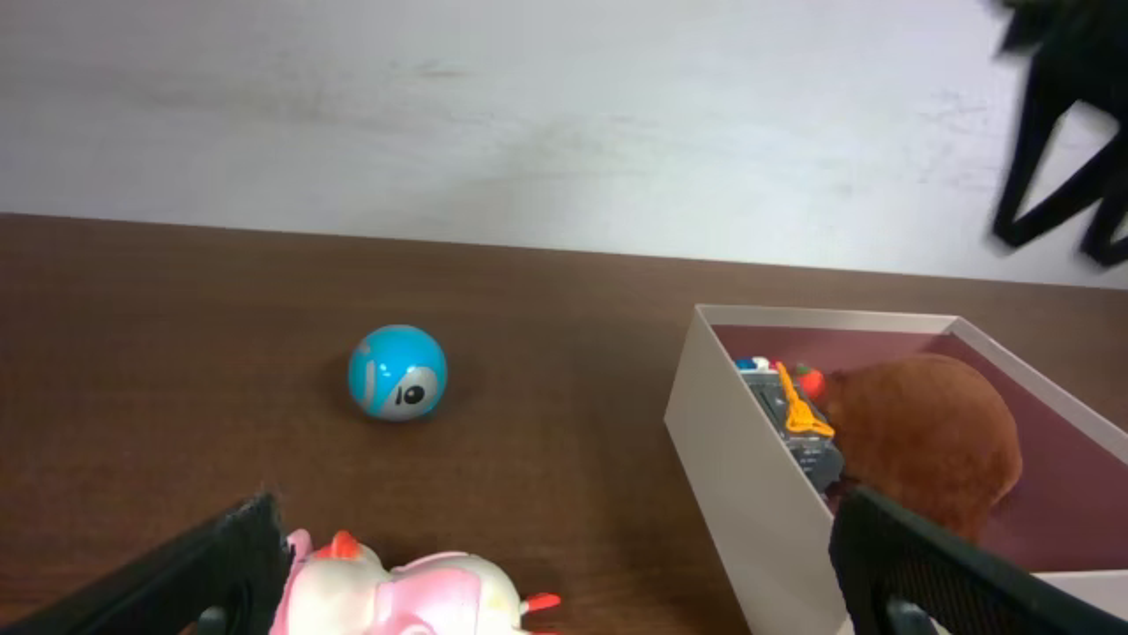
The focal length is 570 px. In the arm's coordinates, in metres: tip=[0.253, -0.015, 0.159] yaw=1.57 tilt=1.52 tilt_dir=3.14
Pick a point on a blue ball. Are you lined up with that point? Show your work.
Blue ball: at (397, 364)
Where the gripper would land if it went straight down: below the picture
Error right in the picture ≈ -0.084 m
Error up in the picture ≈ 0.210 m
Picture right, in the arm's axes = (cos(yaw), sin(yaw)) = (cos(1.57), sin(1.57)) = (0.001, 1.000)
Picture up, in the arm's axes = (-sin(yaw), cos(yaw)) = (-1.000, 0.001)
Move = error right × picture right + error up × picture up = -0.084 × (0.001, 1.000) + 0.210 × (-1.000, 0.001) = (-0.210, -0.084) m
New position = tip + move = (0.253, -0.015) + (-0.210, -0.084) = (0.043, -0.099) m
Length of the move = √((-0.210)² + (-0.084)²) = 0.226 m
Lined up (within 0.02 m)? 0.226 ≥ 0.02, so no
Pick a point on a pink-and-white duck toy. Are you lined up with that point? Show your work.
Pink-and-white duck toy: at (445, 597)
Where the gripper would land if it went straight down: below the picture
Error right in the picture ≈ -0.029 m
Error up in the picture ≈ 0.066 m
Picture right, in the arm's axes = (cos(yaw), sin(yaw)) = (cos(1.57), sin(1.57)) = (0.001, 1.000)
Picture up, in the arm's axes = (-sin(yaw), cos(yaw)) = (-1.000, 0.001)
Move = error right × picture right + error up × picture up = -0.029 × (0.001, 1.000) + 0.066 × (-1.000, 0.001) = (-0.066, -0.029) m
New position = tip + move = (0.253, -0.015) + (-0.066, -0.029) = (0.187, -0.044) m
Length of the move = √((-0.066)² + (-0.029)²) = 0.072 m
Lined up (within 0.02 m)? 0.072 ≥ 0.02, so no
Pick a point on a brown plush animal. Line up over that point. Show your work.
Brown plush animal: at (926, 434)
Where the gripper would land if it went straight down: below the picture
Error right in the picture ≈ 0.216 m
Error up in the picture ≈ 0.180 m
Picture right, in the arm's axes = (cos(yaw), sin(yaw)) = (cos(1.57), sin(1.57)) = (0.001, 1.000)
Picture up, in the arm's axes = (-sin(yaw), cos(yaw)) = (-1.000, 0.001)
Move = error right × picture right + error up × picture up = 0.216 × (0.001, 1.000) + 0.180 × (-1.000, 0.001) = (-0.180, 0.216) m
New position = tip + move = (0.253, -0.015) + (-0.180, 0.216) = (0.073, 0.201) m
Length of the move = √((-0.180)² + 0.216²) = 0.281 m
Already lined up (within 0.02 m)? 0.281 ≥ 0.02, so no
